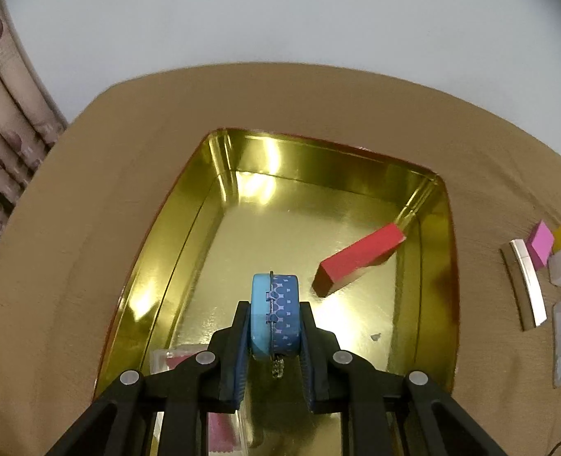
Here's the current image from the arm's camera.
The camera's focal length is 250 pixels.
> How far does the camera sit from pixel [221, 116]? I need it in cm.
In this image, the depth of pixel [221, 116] is roughly 28.4 cm.
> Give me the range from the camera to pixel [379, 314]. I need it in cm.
Looking through the camera, pixel [379, 314] is about 15.9 cm away.
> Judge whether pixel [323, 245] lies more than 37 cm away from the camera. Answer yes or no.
no
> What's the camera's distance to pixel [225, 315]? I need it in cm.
The distance from the camera to pixel [225, 315] is 16.1 cm.
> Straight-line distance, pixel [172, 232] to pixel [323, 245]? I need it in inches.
Pixel [172, 232] and pixel [323, 245] sit about 4.2 in from each other.
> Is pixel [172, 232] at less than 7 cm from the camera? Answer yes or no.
no
